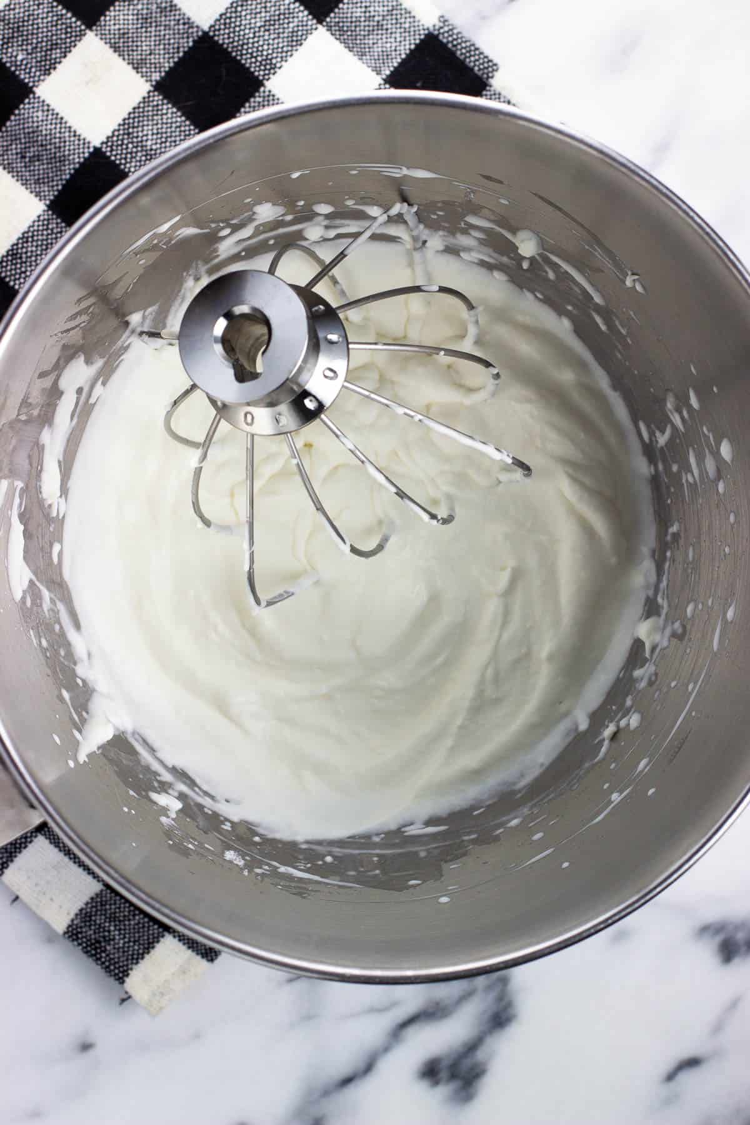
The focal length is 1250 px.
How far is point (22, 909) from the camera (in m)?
0.391
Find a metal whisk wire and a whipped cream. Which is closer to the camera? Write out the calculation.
Metal whisk wire: pixel (326, 394), depth ≈ 30.9 cm
Whipped cream: pixel (394, 620), depth ≈ 37.7 cm
Depths: 30.9 < 37.7
Answer: metal whisk wire
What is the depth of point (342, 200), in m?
0.351
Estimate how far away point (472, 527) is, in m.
0.376
